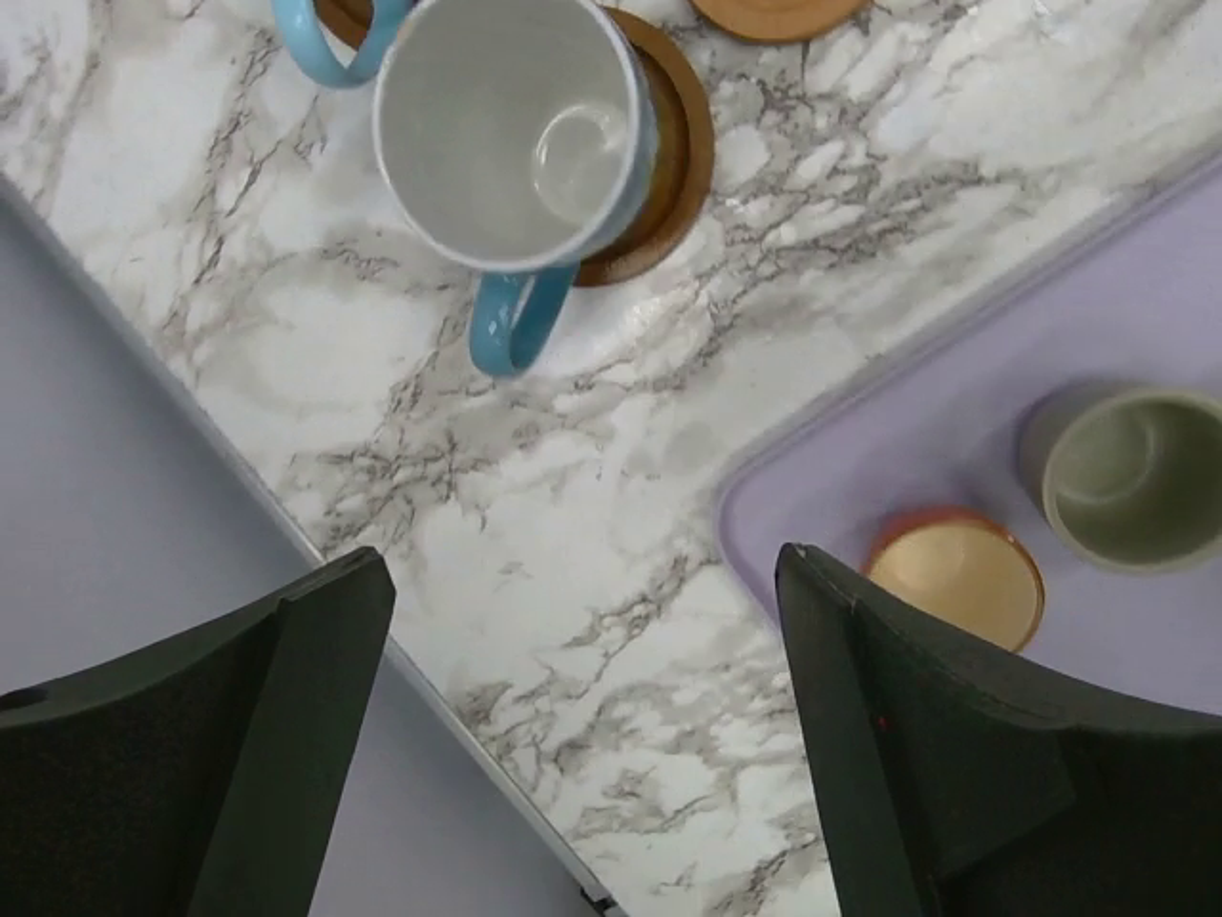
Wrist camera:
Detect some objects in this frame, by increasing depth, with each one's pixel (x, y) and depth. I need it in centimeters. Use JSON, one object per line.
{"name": "orange cup", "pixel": [957, 566], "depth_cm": 27.5}
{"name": "lavender tray", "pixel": [1142, 300], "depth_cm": 28.4}
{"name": "green cup", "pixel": [1129, 474], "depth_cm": 29.6}
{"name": "round wooden coaster", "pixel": [682, 176], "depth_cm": 30.5}
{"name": "blue mug", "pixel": [518, 138], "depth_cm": 31.1}

